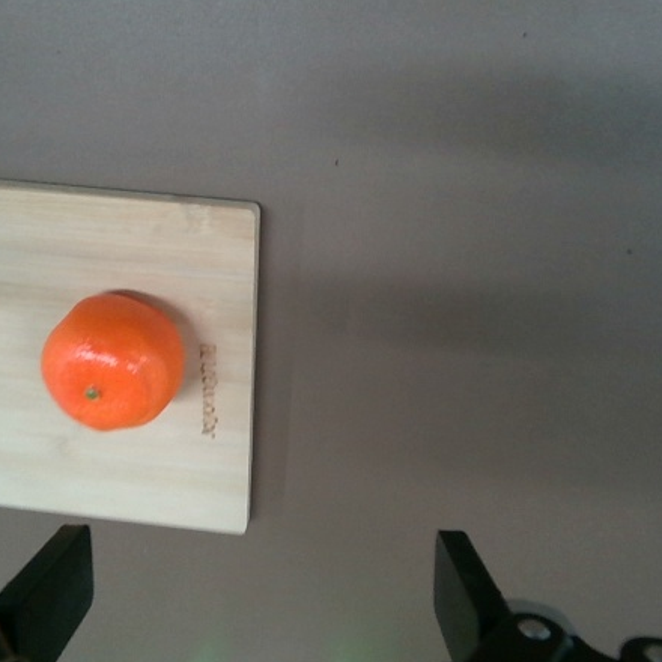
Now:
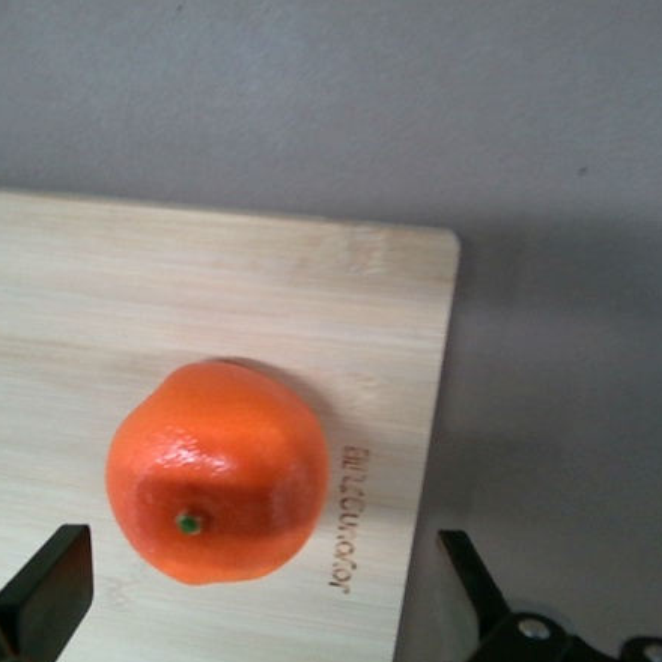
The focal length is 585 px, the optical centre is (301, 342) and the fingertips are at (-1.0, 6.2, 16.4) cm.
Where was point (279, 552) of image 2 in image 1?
[150, 410]
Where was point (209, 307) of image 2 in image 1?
[101, 257]
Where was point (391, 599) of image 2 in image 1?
[243, 440]
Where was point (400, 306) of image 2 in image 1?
[223, 254]
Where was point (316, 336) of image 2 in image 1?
[172, 274]
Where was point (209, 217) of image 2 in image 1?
[94, 199]
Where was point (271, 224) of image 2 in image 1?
[135, 203]
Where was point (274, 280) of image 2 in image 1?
[141, 239]
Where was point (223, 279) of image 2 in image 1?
[108, 239]
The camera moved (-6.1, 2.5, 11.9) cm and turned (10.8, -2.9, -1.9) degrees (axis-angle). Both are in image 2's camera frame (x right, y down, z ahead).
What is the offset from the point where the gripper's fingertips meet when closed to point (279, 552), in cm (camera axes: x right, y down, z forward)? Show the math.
In image 1: (150, 410)
Lens distortion: small
Corrected for the turn = (150, 410) rotated by (-10.8, 2.9, 1.9) degrees = (172, 519)
Disparity in x = 172 − 279 = -107 px
Pixels from centre = 172 − 301 = -129 px
Depth = (focal length × move right − pixels from centre × move ahead) ÷ disparity = (585 × (-6.1) − (-129) × 11.9) ÷ (-107) = (-3568.5 − (-1535.1)) ÷ (-107) = -2033.4 ÷ (-107) = 19.0 cm
Right of the camera = (x − centre x) × depth ÷ focal length = (279 − 301) × 19.0 ÷ 585 = -0.7 cm
Down from the camera = (y − centre y) × depth ÷ focal length = (552 − 342) × 19.0 ÷ 585 = 6.8 cm
Offset = (right, down, depth) − fingertips = (-0.7, 6.8, 19.0) − (-1.0, 6.2, 16.4) = (0.3, 0.6, 2.6) cm
Is that point where the fingertips would close? no
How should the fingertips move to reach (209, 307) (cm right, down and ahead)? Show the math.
In image 1: (101, 257)
Lens distortion: small
Corrected for the turn = (101, 257) rotated by (-10.8, 2.9, 1.9) degrees = (136, 362)
Disparity in x = 136 − 209 = -73 px
Pixels from centre = 136 − 301 = -165 px
Depth = (focal length × move right − pixels from centre × move ahead) ÷ disparity = (585 × (-6.1) − (-165) × 11.9) ÷ (-73) = (-3568.5 − (-1963.5)) ÷ (-73) = -1605 ÷ (-73) = 22.0 cm
Right of the camera = (x − centre x) × depth ÷ focal length = (209 − 301) × 22.0 ÷ 585 = -3.5 cm
Down from the camera = (y − centre y) × depth ÷ focal length = (307 − 342) × 22.0 ÷ 585 = -1.3 cm
Offset = (right, down, depth) − fingertips = (-3.5, -1.3, 22.0) − (-1.0, 6.2, 16.4) = (-2.5, -7.5, 5.6) cm
Is that point where the fingertips would close? no
